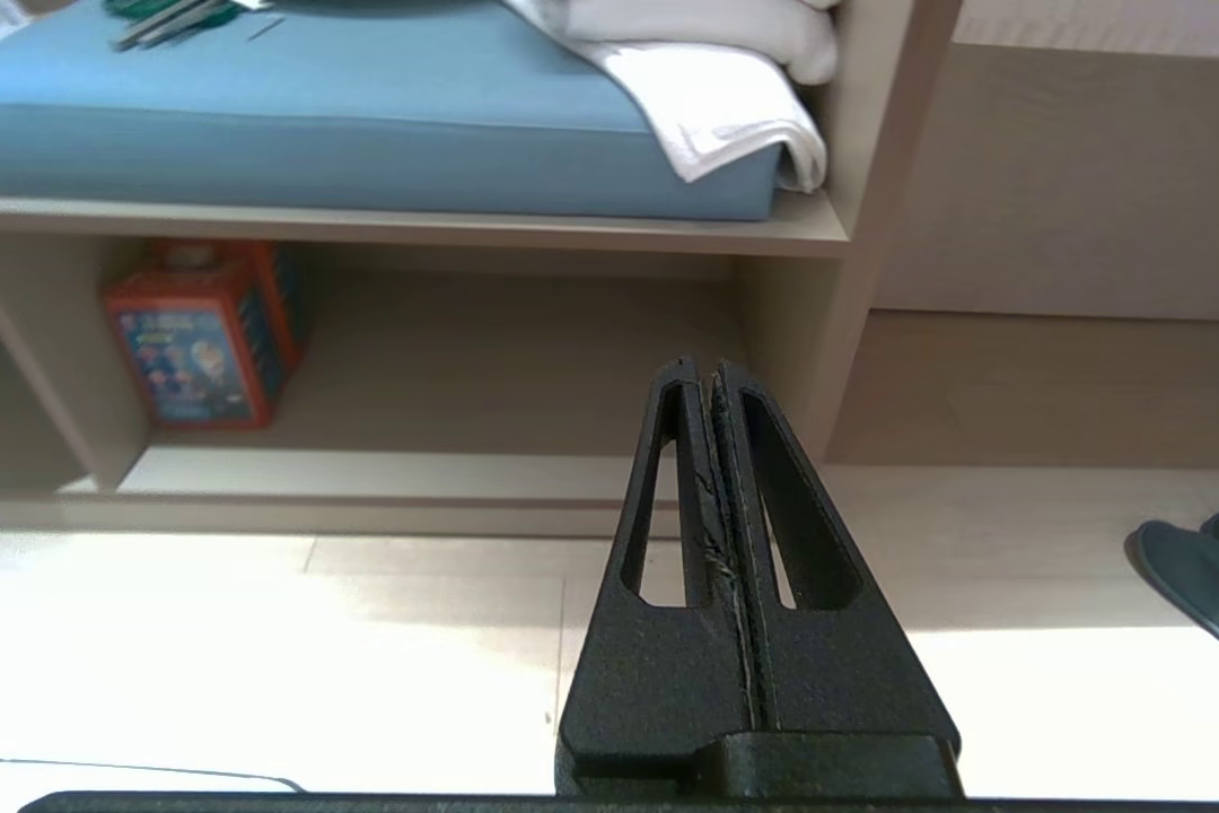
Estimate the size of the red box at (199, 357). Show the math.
Physical span ≈ 19.4 cm
Edges: (177, 272), (218, 427)
Span in pixels = √((218 - 177)² + (427 - 272)²) = 160 px
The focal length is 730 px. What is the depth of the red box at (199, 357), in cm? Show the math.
Depth = focal length · physical span / span in pixels = 730 · 19.4 / 160 = 88.5 cm
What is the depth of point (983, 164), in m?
1.162
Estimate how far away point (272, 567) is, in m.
0.859
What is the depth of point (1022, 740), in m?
0.764
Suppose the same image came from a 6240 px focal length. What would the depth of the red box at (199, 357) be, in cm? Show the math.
Depth = focal length · physical span / span in pixels = 6240 · 19.4 / 160 = 756.6 cm
